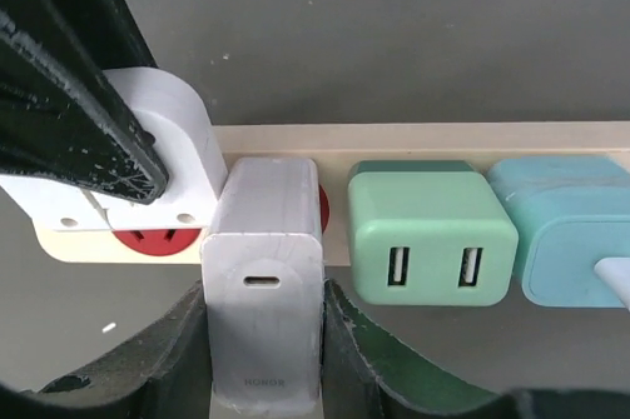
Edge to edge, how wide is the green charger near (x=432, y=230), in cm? Roughly 4.1 centimeters
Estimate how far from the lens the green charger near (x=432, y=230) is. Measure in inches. Roughly 4.8 inches
